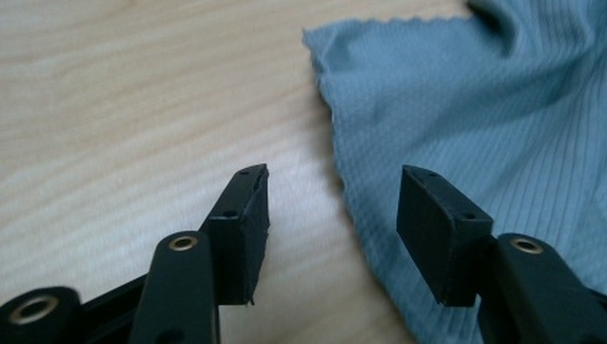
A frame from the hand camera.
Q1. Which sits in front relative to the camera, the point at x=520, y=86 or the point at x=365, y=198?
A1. The point at x=365, y=198

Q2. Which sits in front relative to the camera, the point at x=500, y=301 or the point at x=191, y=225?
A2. The point at x=500, y=301

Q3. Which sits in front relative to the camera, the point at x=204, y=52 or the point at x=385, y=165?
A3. The point at x=385, y=165

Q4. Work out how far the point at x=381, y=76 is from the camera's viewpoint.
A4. 130 mm

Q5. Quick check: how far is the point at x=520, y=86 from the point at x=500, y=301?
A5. 115 mm

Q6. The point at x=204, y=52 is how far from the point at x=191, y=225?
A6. 91 mm

